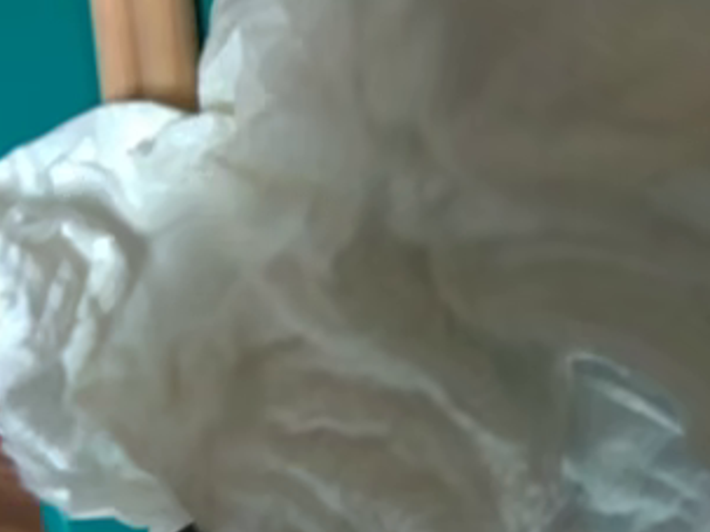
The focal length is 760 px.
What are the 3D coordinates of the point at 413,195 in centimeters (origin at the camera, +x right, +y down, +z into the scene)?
(0.6, -0.7, 7.5)

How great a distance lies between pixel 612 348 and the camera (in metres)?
0.07

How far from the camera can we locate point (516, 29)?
0.225ft

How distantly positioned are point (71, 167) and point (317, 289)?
0.04m

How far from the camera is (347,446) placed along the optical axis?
81 millimetres

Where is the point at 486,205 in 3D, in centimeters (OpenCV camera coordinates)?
(1.3, -0.6, 7.2)

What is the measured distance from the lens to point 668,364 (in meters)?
0.07

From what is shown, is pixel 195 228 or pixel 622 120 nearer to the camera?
pixel 622 120

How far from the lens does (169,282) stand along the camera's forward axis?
0.09m

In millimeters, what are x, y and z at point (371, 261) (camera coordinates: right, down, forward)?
(2, 0, 79)

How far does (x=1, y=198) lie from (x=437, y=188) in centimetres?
6.2

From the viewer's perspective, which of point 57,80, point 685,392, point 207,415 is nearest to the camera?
point 685,392

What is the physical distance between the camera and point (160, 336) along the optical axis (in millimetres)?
91

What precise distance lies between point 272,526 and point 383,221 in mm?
35

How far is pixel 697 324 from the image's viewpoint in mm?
66

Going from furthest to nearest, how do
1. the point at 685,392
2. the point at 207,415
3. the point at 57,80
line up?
1. the point at 57,80
2. the point at 207,415
3. the point at 685,392

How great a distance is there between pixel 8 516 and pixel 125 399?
94mm

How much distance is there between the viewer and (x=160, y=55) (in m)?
0.10

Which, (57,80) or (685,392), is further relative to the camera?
(57,80)

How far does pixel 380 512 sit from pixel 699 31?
0.187ft

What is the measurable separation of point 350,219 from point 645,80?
1.25 inches

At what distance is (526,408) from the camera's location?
77 millimetres
